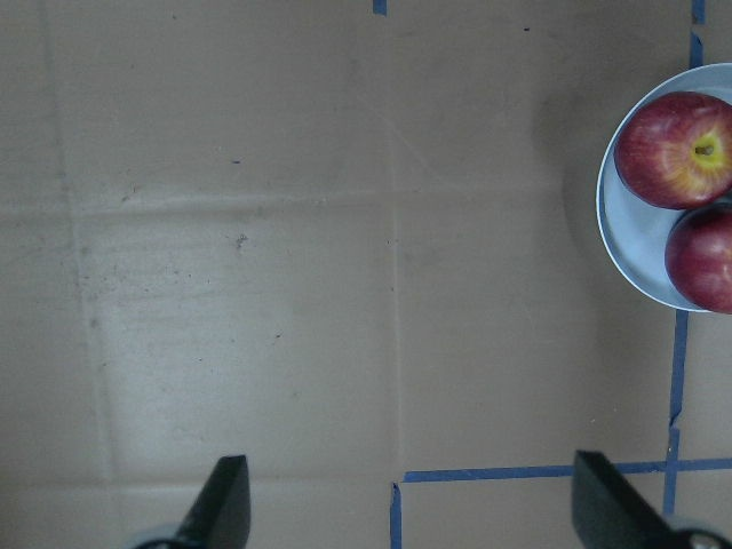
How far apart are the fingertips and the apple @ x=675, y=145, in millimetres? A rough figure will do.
About 293 mm

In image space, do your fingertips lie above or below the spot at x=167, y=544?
Above

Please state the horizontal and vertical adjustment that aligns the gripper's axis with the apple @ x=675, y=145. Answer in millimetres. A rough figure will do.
185 mm to the right / 124 mm up

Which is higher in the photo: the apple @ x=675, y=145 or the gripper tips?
The apple @ x=675, y=145

